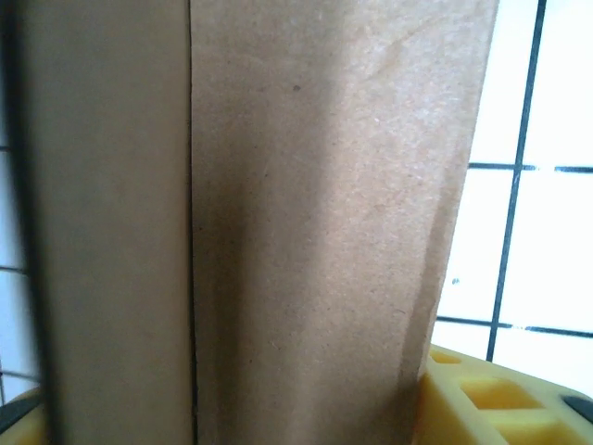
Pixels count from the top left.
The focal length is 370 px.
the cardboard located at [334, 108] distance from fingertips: 0.06 metres.
